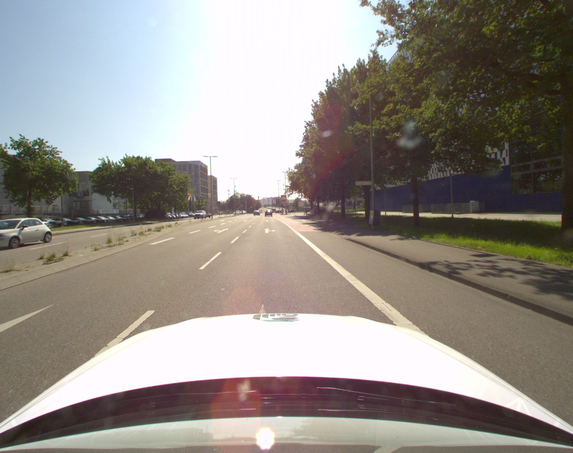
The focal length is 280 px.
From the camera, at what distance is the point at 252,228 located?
24468 mm

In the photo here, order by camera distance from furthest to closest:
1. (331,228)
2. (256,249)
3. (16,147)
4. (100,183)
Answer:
(100,183), (16,147), (331,228), (256,249)

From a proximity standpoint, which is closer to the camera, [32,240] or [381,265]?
[381,265]

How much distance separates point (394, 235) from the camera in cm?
1402

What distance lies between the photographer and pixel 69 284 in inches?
227

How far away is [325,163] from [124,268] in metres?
26.6

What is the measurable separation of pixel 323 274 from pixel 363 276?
0.89 m

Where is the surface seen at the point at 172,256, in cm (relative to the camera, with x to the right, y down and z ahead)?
(-385, 99, 917)

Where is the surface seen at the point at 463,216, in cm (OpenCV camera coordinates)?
(1655, -100, 2706)

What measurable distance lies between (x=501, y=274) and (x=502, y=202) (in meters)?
30.6

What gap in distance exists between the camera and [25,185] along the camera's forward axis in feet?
79.3

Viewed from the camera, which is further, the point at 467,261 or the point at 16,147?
the point at 16,147

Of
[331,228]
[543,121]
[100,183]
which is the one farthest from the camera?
[100,183]

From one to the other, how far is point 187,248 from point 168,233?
8.13 metres

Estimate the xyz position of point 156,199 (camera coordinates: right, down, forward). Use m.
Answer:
(-25.43, -5.17, 52.65)

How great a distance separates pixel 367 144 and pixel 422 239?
9963 millimetres

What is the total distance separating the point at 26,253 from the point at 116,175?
3278 cm

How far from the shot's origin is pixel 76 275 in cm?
654

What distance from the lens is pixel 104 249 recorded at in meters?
9.91

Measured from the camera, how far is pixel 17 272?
6.05 meters

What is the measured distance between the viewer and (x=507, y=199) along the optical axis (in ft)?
96.8

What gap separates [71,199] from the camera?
2356 inches
